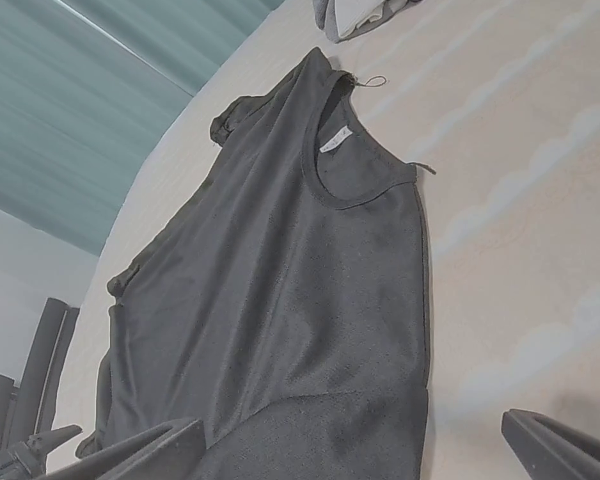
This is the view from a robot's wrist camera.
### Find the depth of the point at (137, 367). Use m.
0.399 metres

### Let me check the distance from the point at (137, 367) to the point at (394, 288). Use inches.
14.8 inches

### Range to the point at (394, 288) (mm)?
172 millimetres

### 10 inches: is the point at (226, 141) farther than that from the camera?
Yes

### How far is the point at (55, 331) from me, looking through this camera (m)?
2.014 metres

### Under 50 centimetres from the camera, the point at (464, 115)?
Yes

